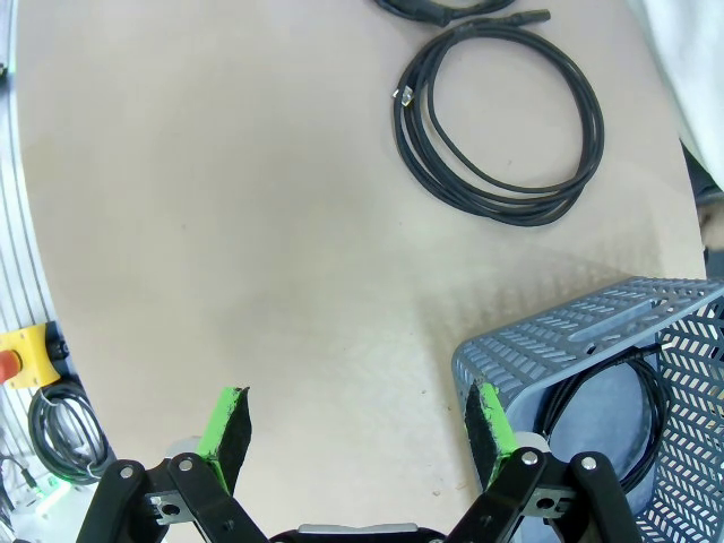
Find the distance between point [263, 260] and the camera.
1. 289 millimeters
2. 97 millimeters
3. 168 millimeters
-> 1
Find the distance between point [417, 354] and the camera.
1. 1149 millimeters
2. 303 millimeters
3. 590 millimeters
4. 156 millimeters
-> 2
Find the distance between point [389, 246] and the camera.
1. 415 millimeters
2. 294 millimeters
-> 2
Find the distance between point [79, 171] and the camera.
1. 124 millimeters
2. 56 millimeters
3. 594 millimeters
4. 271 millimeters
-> 4
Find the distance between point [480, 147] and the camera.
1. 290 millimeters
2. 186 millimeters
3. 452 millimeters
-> 1
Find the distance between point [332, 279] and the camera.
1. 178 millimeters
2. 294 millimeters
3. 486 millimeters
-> 2
